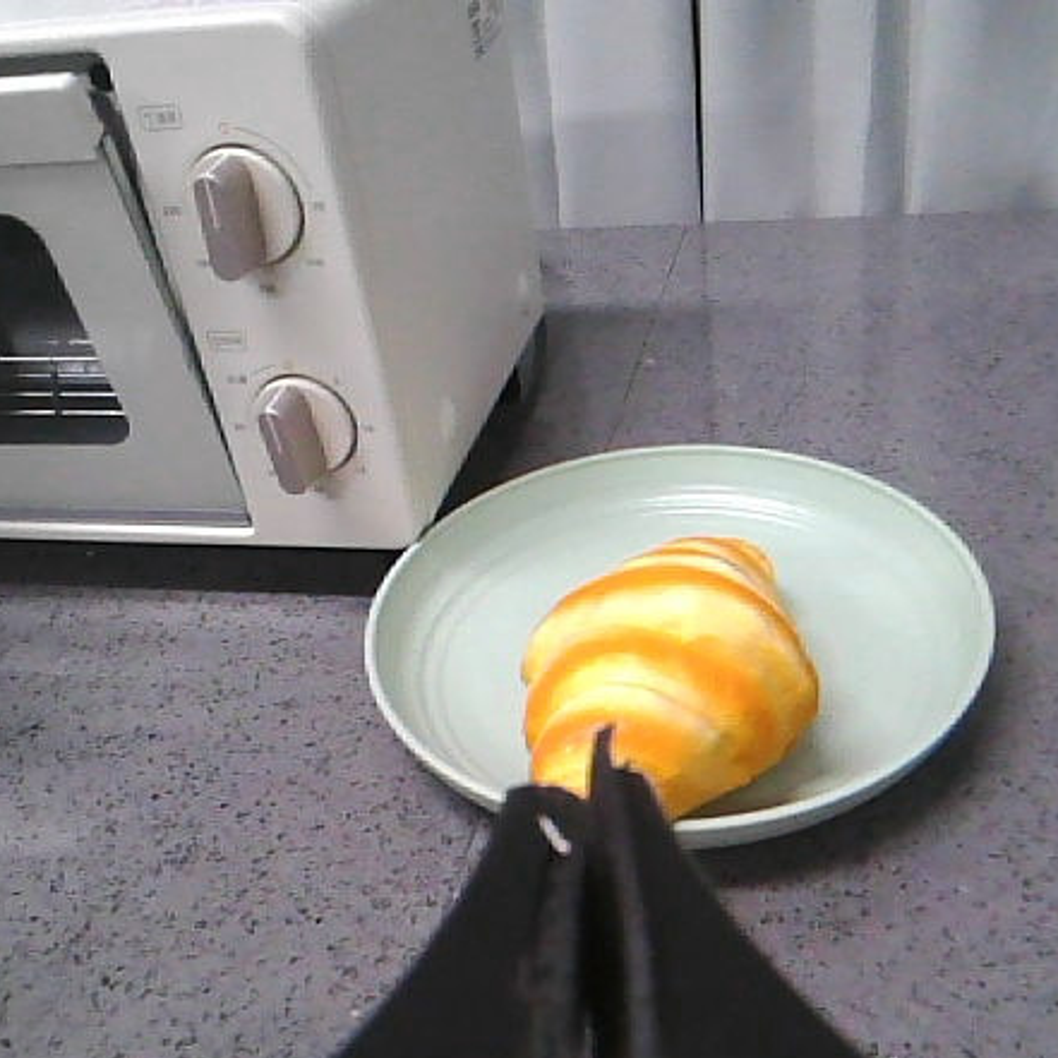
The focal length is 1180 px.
What's the distance to the pale green plate from the camera position? Tell me briefly.
The scene depth at the pale green plate is 15.5in.
what's the real distance the bread near (675, 648) to the pale green plate near (888, 598)
Answer in a sentence.
The straight-line distance between the bread near (675, 648) and the pale green plate near (888, 598) is 4.8in.
4in of clearance, enough for the bread? True or false?
True.
What's the range from the camera to the bread? Tell me briefly.
The camera is separated from the bread by 11.9in.
